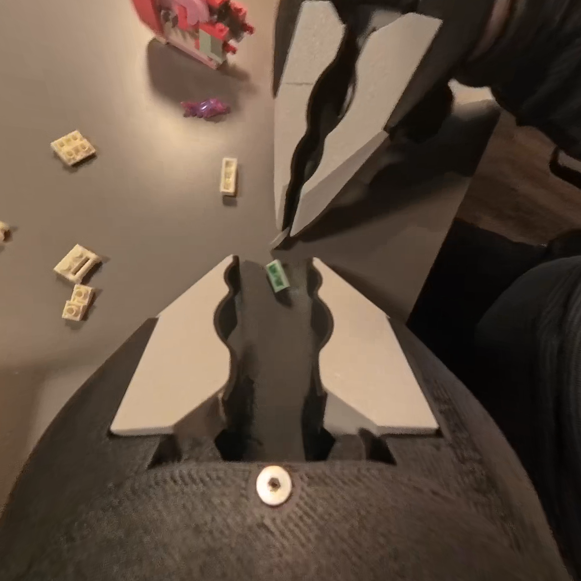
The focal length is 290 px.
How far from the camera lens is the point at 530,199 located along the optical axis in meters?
1.157

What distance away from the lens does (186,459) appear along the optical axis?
5.9 centimetres

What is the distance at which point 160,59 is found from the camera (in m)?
0.191

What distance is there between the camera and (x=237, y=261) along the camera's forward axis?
127 millimetres

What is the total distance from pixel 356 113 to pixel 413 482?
13.4 centimetres

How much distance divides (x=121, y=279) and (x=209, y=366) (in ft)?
0.315

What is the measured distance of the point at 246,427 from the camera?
13.2 cm

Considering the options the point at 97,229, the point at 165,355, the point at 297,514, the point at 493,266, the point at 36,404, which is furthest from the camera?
the point at 493,266

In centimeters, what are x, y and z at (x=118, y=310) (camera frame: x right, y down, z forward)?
(-8.6, 1.0, 13.8)

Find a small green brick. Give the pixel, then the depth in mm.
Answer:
[278,275], 154 mm

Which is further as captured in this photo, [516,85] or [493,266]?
[493,266]

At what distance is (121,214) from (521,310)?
0.290m

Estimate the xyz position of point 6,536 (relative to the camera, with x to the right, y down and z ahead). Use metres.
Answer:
(-0.047, 0.040, 0.045)

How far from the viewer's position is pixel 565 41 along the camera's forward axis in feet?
0.558

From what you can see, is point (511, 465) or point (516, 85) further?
point (516, 85)

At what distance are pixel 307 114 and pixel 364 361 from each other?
0.119 metres

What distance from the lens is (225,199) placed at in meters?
0.168

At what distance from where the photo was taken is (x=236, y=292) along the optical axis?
13.8 centimetres
